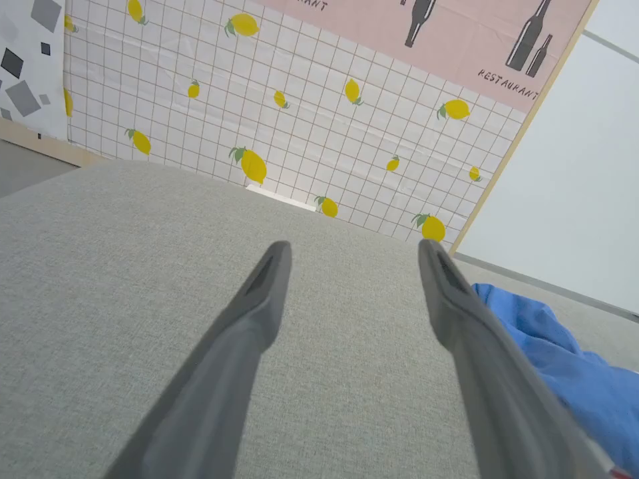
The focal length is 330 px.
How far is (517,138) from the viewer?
840 mm

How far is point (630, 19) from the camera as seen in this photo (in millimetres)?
767

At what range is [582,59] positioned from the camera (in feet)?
2.763

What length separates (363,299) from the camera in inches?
12.84

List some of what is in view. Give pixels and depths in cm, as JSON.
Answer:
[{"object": "plain white partition board", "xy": [634, 187], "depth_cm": 100.2}]

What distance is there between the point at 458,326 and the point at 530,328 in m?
0.326

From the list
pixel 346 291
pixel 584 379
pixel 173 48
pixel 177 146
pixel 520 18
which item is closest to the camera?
pixel 584 379

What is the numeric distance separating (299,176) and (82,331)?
795 millimetres

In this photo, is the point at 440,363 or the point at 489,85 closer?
the point at 440,363

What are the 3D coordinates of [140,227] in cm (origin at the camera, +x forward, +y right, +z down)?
(33.0, -17.7, -1.3)

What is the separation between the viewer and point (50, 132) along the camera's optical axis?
99.6 centimetres

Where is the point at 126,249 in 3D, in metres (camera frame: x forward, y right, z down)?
(0.297, -0.172, 0.009)

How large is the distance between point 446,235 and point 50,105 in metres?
1.251

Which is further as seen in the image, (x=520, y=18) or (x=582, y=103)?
(x=582, y=103)

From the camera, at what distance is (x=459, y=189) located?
3.036ft

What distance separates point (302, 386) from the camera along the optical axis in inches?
9.12

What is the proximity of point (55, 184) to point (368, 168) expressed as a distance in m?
0.726

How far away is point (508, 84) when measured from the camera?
0.782 m
